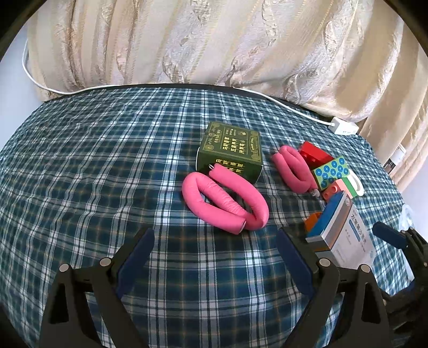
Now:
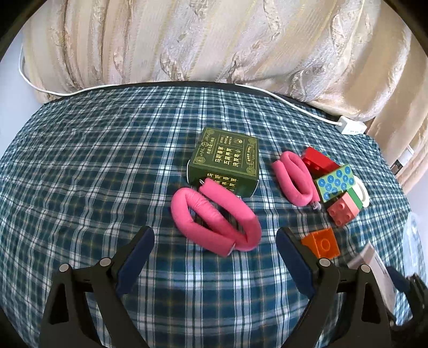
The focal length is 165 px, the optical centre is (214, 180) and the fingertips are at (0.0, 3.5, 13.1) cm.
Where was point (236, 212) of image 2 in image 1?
[244, 194]
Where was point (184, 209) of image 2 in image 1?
[195, 191]
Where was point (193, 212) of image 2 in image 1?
[203, 196]
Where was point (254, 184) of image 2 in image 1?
[258, 170]
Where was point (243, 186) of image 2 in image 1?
[247, 173]
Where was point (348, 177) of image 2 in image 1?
[342, 167]
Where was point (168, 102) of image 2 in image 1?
[171, 101]
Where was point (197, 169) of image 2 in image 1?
[207, 155]
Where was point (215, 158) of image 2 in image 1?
[222, 146]
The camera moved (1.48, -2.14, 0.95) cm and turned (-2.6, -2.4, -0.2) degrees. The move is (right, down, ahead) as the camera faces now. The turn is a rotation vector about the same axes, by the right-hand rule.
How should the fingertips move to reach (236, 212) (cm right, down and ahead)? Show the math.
In image 1: (244, 194)
Lens distortion: small
Without the rotation = (244, 194) rotated by (2.6, 2.4, 0.2) degrees = (251, 187)
Parallax in y = 187 − 212 = -25 px
Pixels from centre = 187 − 180 = 7 px
Depth = (focal length × move down − pixels from centre × move ahead) / parallax = (165 × (-2.14) − 7 × 0.95) / (-25) = (-353.1 − 6.65) / (-25) = -359.75 / (-25) = 14.4 cm
Right of the camera = (x − centre x) × depth / focal length = (236 − 214) × 14.4 / 165 = 1.9 cm
Down from the camera = (y − centre y) × depth / focal length = (212 − 180) × 14.4 / 165 = 2.8 cm
From the fingertips = (right, down, depth) − fingertips = (1.9, 2.8, 14.4) − (0.0, 3.5, 13.1) = (1.9, -0.7, 1.3) cm
Is that point where the fingertips would close? maybe
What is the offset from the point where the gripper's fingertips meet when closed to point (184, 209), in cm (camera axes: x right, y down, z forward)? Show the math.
In image 1: (195, 191)
Lens distortion: small
Without the rotation = (195, 191) rotated by (2.6, 2.4, 0.2) degrees = (202, 183)
Parallax in y = 183 − 209 = -26 px
Pixels from centre = 183 − 180 = 3 px
Depth = (focal length × move down − pixels from centre × move ahead) / parallax = (165 × (-2.14) − 3 × 0.95) / (-26) = (-353.1 − 2.85) / (-26) = -355.95 / (-26) = 13.7 cm
Right of the camera = (x − centre x) × depth / focal length = (184 − 214) × 13.7 / 165 = -2.5 cm
Down from the camera = (y − centre y) × depth / focal length = (209 − 180) × 13.7 / 165 = 2.4 cm
From the fingertips = (right, down, depth) − fingertips = (-2.5, 2.4, 13.7) − (0.0, 3.5, 13.1) = (-2.5, -1.1, 0.6) cm
Is that point where the fingertips would close? maybe
